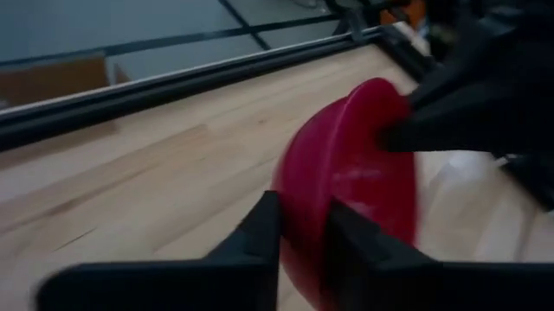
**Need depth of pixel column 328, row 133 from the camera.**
~9.4 centimeters.

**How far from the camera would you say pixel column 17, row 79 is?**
~38.9 centimeters.

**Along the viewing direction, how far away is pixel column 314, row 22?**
~229.4 centimeters.

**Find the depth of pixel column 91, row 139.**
~24.8 centimeters.

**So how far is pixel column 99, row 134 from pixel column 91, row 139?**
~0.8 centimeters.

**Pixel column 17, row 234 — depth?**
~19.2 centimeters.

